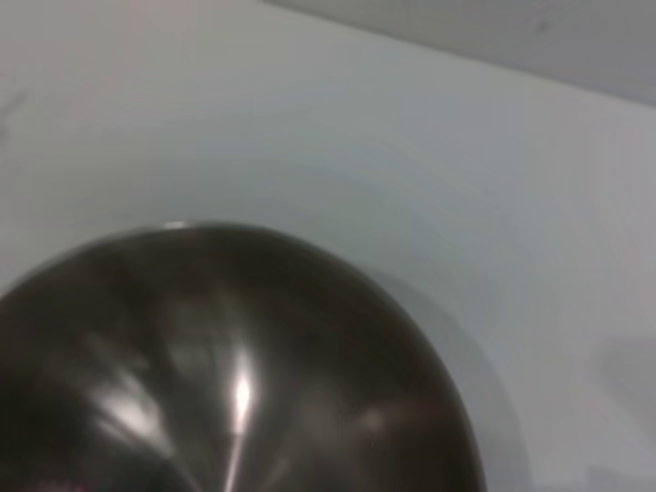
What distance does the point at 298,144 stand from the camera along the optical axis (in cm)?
39.0

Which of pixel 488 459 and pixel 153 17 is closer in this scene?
pixel 488 459

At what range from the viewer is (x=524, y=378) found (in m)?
0.311

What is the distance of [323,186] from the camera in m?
0.374

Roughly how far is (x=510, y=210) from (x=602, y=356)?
0.307ft

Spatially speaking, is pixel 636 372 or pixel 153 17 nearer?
pixel 636 372

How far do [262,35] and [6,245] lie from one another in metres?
0.215

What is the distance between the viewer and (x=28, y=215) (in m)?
0.373

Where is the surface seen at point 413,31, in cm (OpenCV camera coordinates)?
(5.3, -14.5, 41.9)

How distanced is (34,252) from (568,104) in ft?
1.097

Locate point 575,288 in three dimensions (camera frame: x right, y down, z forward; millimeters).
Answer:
(128, 22, 333)

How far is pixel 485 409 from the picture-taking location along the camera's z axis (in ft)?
1.003

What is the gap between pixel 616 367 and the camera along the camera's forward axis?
31.1 centimetres

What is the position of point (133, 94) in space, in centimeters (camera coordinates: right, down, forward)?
(-13.3, -10.1, 41.4)

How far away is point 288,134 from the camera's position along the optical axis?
1.290 ft

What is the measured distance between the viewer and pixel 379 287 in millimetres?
341

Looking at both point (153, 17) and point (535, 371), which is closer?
point (535, 371)

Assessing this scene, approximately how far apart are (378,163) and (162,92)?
0.504 ft

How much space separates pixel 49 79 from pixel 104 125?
2.33 inches

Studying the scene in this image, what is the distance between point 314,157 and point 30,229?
0.173 meters

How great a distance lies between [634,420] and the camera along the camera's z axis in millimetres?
299
